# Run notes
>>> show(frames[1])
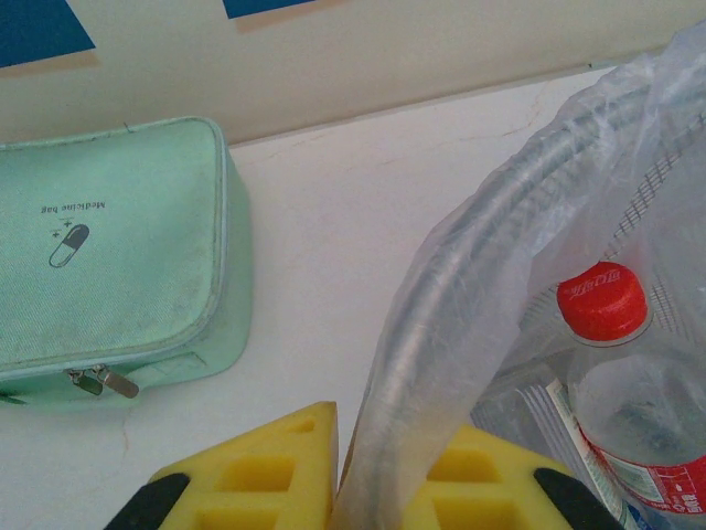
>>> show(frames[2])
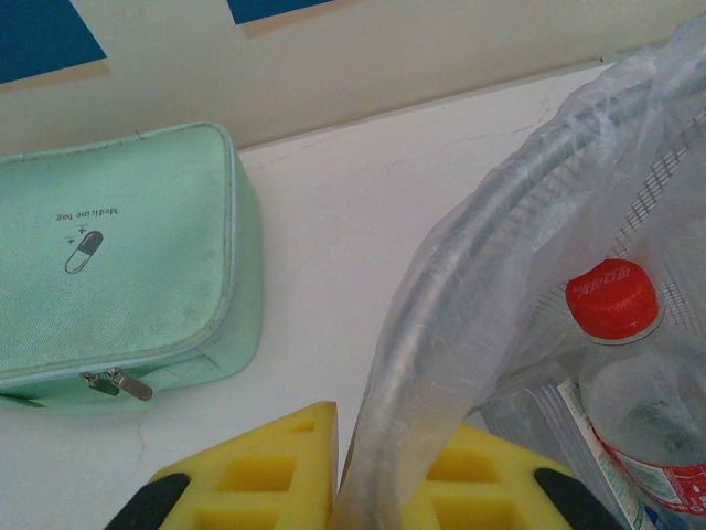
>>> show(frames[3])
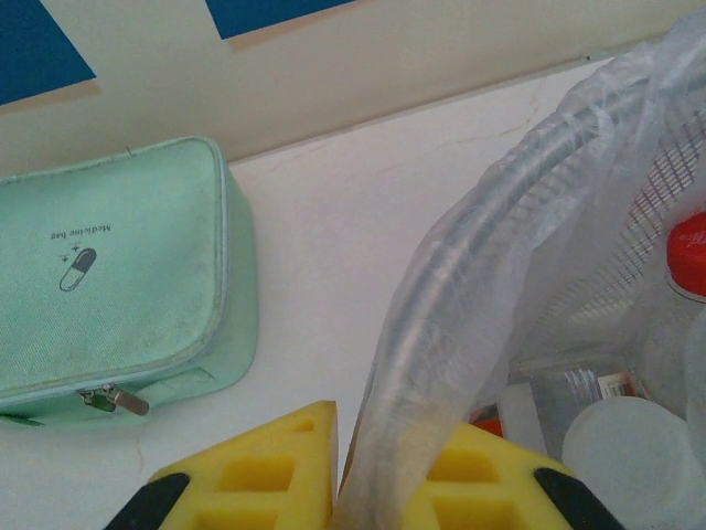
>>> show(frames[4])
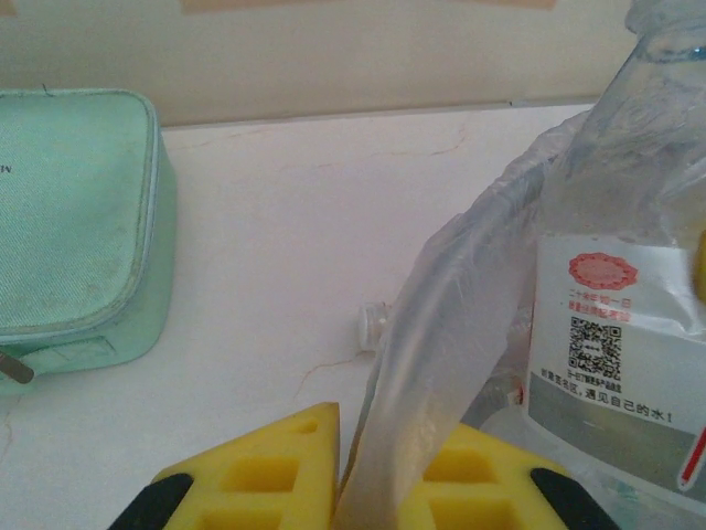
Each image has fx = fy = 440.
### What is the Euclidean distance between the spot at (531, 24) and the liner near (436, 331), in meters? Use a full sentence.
distance from the spot at (531, 24) to the liner near (436, 331) is roughly 0.557 m

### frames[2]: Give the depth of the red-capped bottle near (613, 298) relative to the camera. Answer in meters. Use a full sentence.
Measured from the camera, the red-capped bottle near (613, 298) is 0.166 m away.

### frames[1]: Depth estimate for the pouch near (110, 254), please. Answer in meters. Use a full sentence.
The range from the camera to the pouch near (110, 254) is 0.332 m.

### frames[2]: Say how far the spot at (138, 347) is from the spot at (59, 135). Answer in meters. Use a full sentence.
Between the spot at (138, 347) and the spot at (59, 135), the distance is 0.298 m.

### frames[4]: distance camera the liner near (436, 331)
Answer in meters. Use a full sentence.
Judging by eye, the liner near (436, 331) is 0.078 m from the camera.

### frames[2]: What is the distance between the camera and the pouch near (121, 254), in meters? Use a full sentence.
Looking through the camera, the pouch near (121, 254) is about 0.341 m away.

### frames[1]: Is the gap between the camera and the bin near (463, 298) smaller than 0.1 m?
yes

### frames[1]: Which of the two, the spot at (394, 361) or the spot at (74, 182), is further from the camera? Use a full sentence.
From the camera's viewpoint, the farther of the spot at (394, 361) and the spot at (74, 182) is the spot at (74, 182).

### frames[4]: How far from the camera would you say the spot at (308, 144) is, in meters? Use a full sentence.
The depth of the spot at (308, 144) is 0.490 m.

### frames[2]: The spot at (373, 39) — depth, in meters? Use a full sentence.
Looking through the camera, the spot at (373, 39) is about 0.450 m away.

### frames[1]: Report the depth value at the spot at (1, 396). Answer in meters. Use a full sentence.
The spot at (1, 396) is at a depth of 0.318 m.

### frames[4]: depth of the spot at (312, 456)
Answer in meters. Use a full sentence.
The range from the camera to the spot at (312, 456) is 0.068 m.

